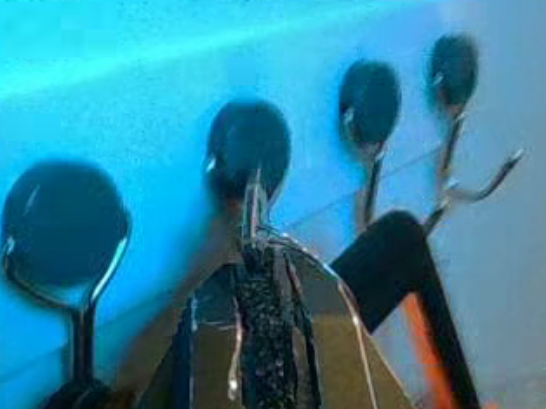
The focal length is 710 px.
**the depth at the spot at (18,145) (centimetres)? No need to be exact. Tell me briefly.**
About 10 cm.

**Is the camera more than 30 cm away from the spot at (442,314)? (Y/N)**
N.

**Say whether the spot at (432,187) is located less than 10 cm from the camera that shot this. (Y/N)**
N.

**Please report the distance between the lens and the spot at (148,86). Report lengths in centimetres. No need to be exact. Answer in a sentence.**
It's roughly 12 cm from the lens.

